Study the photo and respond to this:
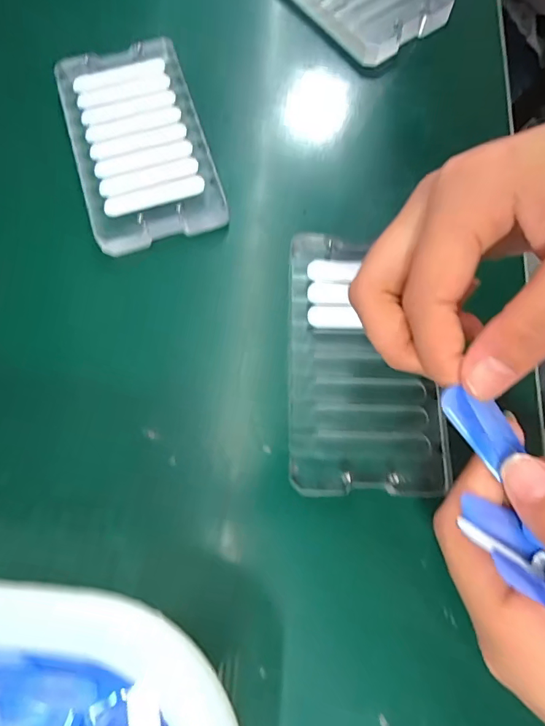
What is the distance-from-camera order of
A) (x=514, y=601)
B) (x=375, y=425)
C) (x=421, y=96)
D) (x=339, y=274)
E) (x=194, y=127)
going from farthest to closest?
(x=421, y=96) > (x=194, y=127) > (x=339, y=274) > (x=375, y=425) > (x=514, y=601)

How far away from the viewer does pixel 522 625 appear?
125mm

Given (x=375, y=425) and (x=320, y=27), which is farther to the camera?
(x=320, y=27)

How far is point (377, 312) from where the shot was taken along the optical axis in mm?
162

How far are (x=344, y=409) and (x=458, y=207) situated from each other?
9.6 cm

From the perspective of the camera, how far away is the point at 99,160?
0.778 feet

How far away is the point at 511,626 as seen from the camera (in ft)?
0.414

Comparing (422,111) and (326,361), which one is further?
(422,111)

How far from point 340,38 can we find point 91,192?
0.178 m

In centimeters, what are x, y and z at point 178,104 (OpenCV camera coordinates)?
(-5.2, -14.3, 24.9)

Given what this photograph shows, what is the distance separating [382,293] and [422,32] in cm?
22.1

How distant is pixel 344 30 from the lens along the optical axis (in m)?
0.269

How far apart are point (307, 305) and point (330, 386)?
42mm

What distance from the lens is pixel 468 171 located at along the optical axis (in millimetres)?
135

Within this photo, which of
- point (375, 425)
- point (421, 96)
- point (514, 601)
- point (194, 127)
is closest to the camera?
point (514, 601)

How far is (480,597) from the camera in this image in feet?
0.435

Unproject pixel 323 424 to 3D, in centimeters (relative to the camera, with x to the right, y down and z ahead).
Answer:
(2.3, 2.7, 19.7)

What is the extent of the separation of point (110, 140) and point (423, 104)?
184 mm

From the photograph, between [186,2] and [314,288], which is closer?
[314,288]

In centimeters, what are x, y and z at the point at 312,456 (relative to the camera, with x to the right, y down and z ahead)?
(1.7, 4.1, 19.5)

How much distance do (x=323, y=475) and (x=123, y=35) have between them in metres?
0.320

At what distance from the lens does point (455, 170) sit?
138mm

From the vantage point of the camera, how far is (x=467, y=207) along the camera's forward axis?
0.133 meters
